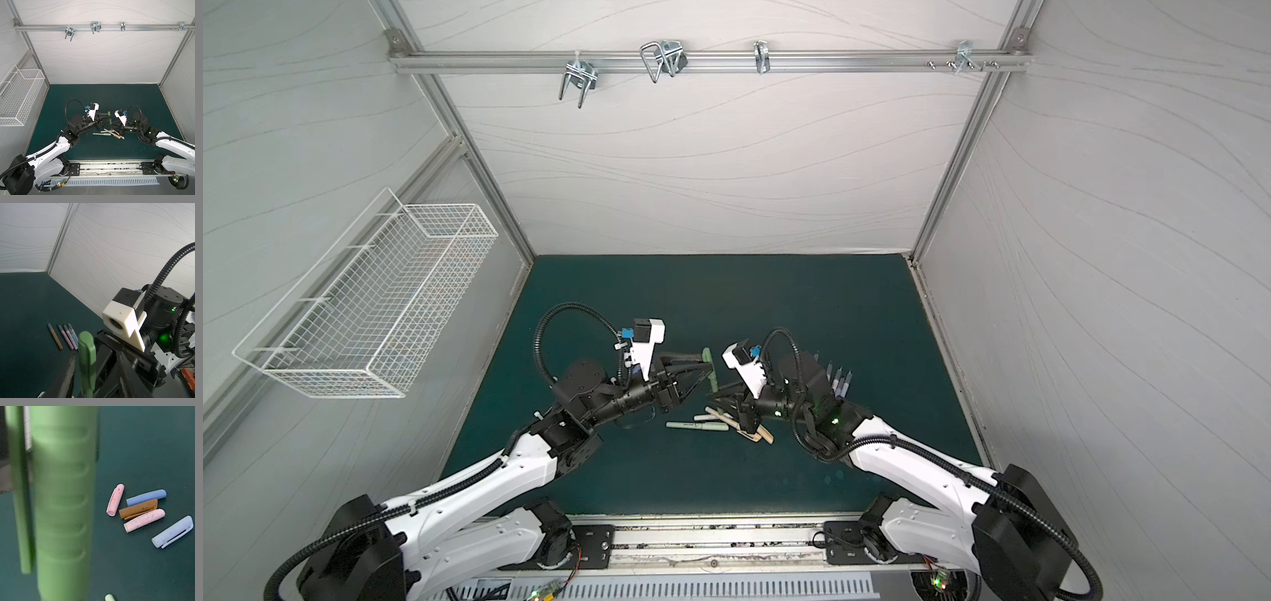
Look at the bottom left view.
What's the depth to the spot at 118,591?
About 31.2 centimeters.

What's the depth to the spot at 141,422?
About 54.7 centimeters.

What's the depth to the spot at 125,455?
About 48.8 centimeters.

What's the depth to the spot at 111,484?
About 44.6 centimeters.

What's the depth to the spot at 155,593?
About 30.0 centimeters.

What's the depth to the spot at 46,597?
About 5.9 centimeters.

